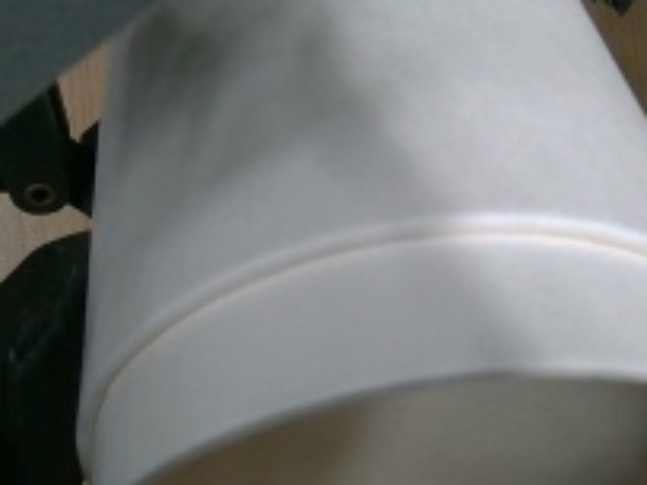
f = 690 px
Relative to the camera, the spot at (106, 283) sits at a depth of 65 mm.
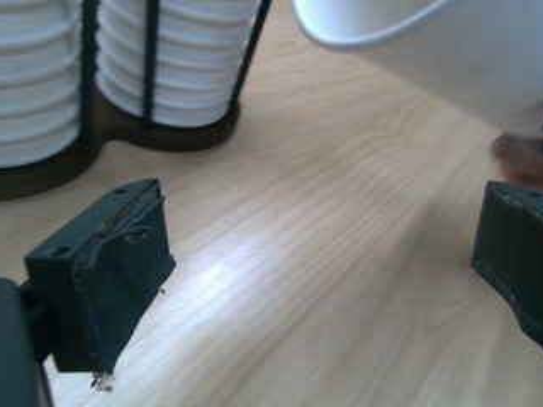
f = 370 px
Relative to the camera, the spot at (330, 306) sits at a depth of 201 mm.
